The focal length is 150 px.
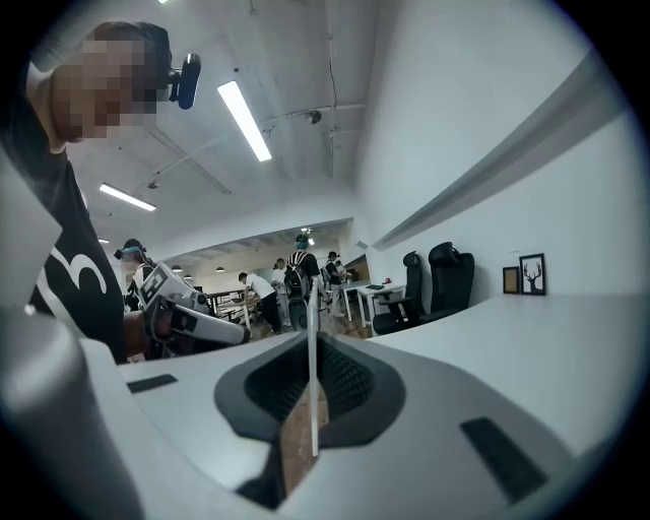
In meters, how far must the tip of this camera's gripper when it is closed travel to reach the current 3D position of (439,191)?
1.222

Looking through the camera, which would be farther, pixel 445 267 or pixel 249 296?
pixel 249 296

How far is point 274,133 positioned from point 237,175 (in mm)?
1324

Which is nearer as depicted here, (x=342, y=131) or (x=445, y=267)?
(x=445, y=267)

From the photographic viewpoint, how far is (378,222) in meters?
2.172

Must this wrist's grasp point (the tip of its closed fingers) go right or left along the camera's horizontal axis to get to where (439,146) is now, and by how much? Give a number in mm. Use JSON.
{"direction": "right", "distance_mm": 767}

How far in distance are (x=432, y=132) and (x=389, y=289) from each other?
1.703 meters

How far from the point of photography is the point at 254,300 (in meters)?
3.000

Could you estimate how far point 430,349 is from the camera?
40.9 cm

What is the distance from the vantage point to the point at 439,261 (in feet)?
3.392

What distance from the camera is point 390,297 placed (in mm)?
1878

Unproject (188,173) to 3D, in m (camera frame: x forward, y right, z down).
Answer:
(2.205, -2.609, -1.693)

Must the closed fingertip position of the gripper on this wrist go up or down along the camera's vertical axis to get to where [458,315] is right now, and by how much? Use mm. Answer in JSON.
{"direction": "down", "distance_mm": 216}

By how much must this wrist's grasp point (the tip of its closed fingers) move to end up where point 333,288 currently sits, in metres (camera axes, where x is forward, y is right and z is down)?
(3.426, 0.291, 0.641)

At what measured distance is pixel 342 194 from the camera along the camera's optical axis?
9.833 feet

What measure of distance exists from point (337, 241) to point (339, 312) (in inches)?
87.18

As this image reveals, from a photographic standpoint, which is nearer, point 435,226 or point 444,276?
point 444,276

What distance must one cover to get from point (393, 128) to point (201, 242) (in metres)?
4.043

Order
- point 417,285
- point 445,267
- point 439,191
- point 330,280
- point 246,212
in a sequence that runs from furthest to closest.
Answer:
point 330,280 > point 246,212 > point 417,285 > point 445,267 > point 439,191

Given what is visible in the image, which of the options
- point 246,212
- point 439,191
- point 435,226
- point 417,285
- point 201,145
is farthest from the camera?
point 246,212

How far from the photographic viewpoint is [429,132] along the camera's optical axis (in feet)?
2.434

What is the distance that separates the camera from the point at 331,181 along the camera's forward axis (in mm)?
3029

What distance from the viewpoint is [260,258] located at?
14.559ft

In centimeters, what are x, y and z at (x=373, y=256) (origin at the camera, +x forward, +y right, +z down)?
(277.4, 96.5, -5.3)

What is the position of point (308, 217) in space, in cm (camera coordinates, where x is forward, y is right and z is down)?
(296.2, -26.1, -81.9)

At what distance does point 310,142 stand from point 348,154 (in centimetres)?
71.2

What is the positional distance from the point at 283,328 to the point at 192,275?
4073 millimetres
